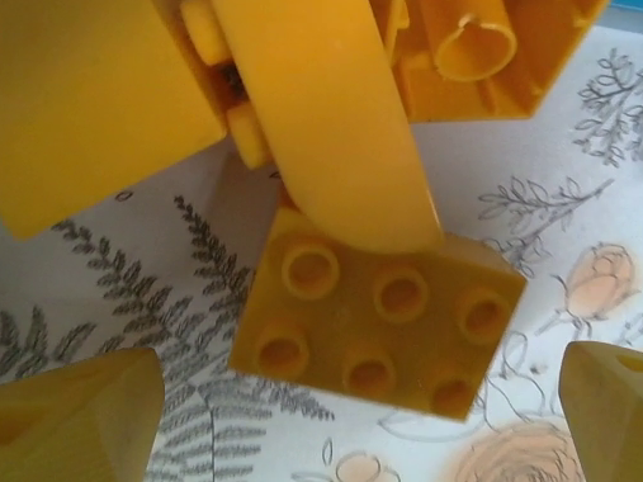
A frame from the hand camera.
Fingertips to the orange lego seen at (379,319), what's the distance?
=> The fingertips are 0.014 m from the orange lego seen at (379,319).
